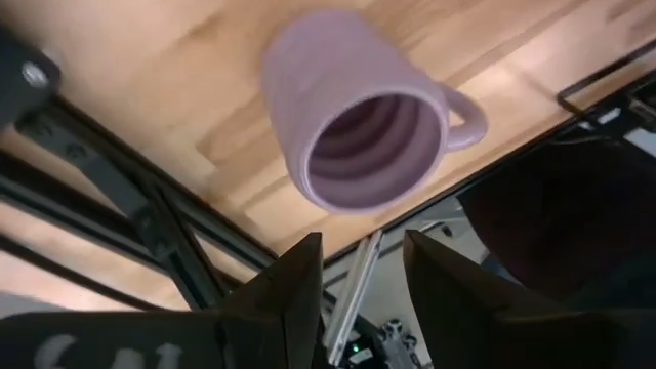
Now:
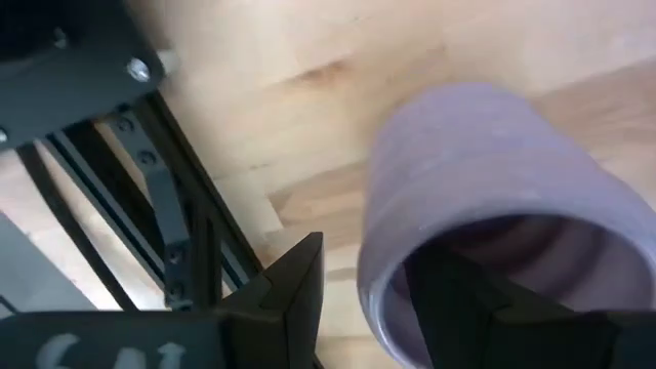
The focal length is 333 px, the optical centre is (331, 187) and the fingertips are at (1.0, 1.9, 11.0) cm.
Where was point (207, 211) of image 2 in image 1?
[151, 179]
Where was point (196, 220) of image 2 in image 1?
[147, 190]
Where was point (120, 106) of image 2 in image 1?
[24, 117]
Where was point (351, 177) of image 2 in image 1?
[257, 107]
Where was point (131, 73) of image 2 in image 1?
[29, 81]
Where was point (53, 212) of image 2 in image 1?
out of view
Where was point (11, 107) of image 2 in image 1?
out of view
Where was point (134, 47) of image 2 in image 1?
[20, 55]
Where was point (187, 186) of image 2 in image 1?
[122, 163]
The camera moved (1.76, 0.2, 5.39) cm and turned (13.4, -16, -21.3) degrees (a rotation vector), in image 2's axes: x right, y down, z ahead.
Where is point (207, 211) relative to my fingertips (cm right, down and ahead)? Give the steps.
Same point in image 1: (151, 179)
Lens distortion: small
With the camera's turn undone = (151, 179) rotated by (-13.4, 16, 21.3) degrees = (256, 210)
Parallax in x = 256 − 207 = 49 px
Pixels from centre = 256 − 331 = -75 px
Depth = (focal length × move right − pixels from centre × move ahead) ÷ parallax = (333 × 1.76 − (-75) × 5.39) ÷ 49 = (586.08 − (-404.25)) ÷ 49 = 990.33 ÷ 49 = 20.2 cm
Right of the camera = (x − centre x) × depth ÷ focal length = (207 − 331) × 20.2 ÷ 333 = -7.5 cm
Down from the camera = (y − centre y) × depth ÷ focal length = (211 − 187) × 20.2 ÷ 333 = 1.5 cm
From the fingertips = (right, down, depth) − fingertips = (-7.5, 1.5, 20.2) − (1.0, 1.9, 11.0) = (-8.5, -0.4, 9.2) cm
Would the fingertips close on that exact spot? no
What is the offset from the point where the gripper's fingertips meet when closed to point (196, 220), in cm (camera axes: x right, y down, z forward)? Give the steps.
Same point in image 1: (147, 190)
Lens distortion: small
With the camera's turn undone = (147, 190) rotated by (-13.4, 16, 21.3) degrees = (249, 218)
Parallax in x = 249 − 196 = 53 px
Pixels from centre = 249 − 331 = -82 px
Depth = (focal length × move right − pixels from centre × move ahead) ÷ parallax = (333 × 1.76 − (-82) × 5.39) ÷ 53 = (586.08 − (-441.98)) ÷ 53 = 1028.06 ÷ 53 = 19.4 cm
Right of the camera = (x − centre x) × depth ÷ focal length = (196 − 331) × 19.4 ÷ 333 = -7.9 cm
Down from the camera = (y − centre y) × depth ÷ focal length = (220 − 187) × 19.4 ÷ 333 = 1.9 cm
From the fingertips = (right, down, depth) − fingertips = (-7.9, 1.9, 19.4) − (1.0, 1.9, 11.0) = (-8.9, 0.0, 8.4) cm
Would the fingertips close on that exact spot? no
